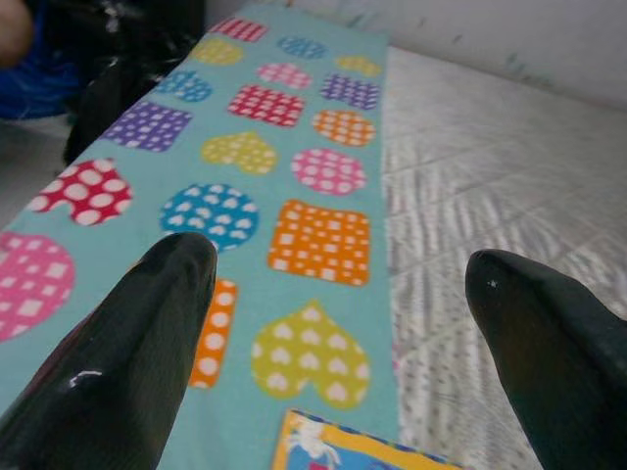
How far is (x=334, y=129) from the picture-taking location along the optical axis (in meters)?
0.766

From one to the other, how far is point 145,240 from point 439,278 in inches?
15.25

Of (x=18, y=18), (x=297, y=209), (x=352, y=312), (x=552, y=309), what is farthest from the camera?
(x=18, y=18)

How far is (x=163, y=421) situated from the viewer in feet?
0.242

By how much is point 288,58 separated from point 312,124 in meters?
0.285

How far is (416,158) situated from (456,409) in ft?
1.580

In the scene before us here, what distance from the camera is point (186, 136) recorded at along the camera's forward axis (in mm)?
648

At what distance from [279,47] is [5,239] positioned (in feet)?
2.482

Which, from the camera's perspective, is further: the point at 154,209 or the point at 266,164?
the point at 266,164

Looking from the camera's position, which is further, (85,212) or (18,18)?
(18,18)

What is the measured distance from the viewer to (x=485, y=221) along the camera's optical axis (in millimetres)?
669

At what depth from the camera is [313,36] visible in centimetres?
107.3

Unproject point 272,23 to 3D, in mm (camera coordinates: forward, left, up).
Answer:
(1073, 119, 574)

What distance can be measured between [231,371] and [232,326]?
5.1cm

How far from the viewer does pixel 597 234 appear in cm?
72.0

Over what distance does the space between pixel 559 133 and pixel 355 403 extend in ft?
3.131

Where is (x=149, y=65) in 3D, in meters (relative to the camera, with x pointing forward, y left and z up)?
(0.864, 0.364, 0.370)

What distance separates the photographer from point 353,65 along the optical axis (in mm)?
1007

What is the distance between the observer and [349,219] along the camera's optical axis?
1.944 feet

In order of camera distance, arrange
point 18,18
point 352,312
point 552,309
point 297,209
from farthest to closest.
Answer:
point 18,18, point 297,209, point 352,312, point 552,309

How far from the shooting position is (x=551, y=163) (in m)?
0.884

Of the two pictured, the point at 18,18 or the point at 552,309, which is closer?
the point at 552,309

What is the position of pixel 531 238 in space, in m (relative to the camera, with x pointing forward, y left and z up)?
(0.664, -0.359, -0.006)
